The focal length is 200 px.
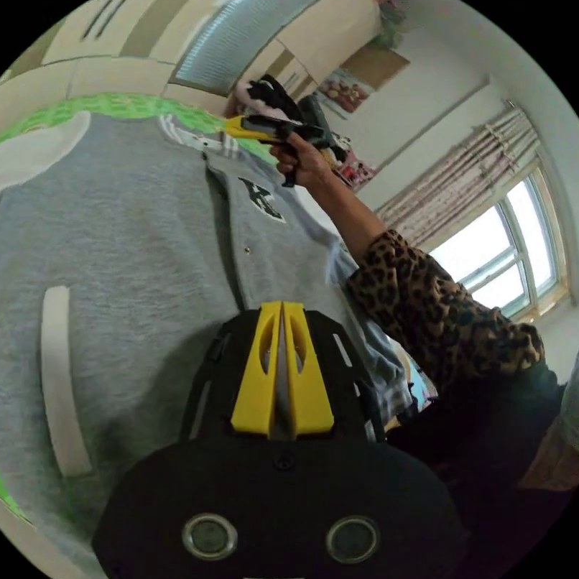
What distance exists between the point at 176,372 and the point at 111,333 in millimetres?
58

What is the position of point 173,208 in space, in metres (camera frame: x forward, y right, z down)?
(0.218, -0.143, -0.105)

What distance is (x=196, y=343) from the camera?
15.4 centimetres

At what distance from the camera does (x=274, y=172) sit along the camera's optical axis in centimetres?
53.3

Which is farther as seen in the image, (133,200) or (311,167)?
(311,167)

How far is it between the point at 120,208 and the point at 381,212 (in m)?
2.266

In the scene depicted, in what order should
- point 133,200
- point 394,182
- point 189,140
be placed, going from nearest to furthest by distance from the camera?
point 133,200 → point 189,140 → point 394,182

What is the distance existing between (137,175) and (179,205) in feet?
0.276

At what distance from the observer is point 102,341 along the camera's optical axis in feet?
0.332

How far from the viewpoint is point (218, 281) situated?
206 millimetres

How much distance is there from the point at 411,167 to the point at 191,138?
7.274 feet

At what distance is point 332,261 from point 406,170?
2130 mm

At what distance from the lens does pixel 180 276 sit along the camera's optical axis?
0.177 metres

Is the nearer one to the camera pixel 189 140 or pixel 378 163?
pixel 189 140

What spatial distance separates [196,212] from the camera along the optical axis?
0.796 ft

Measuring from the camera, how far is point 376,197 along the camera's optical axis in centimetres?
199.6

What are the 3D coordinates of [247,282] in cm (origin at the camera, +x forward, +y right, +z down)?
(22.1, -4.7, -0.8)

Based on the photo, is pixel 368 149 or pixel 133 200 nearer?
pixel 133 200

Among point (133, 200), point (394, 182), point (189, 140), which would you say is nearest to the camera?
point (133, 200)

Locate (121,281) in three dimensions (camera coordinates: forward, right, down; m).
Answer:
(0.134, -0.142, -0.009)

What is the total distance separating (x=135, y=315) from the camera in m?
0.130

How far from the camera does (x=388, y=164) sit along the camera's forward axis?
1802mm

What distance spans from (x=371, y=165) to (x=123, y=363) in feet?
8.397
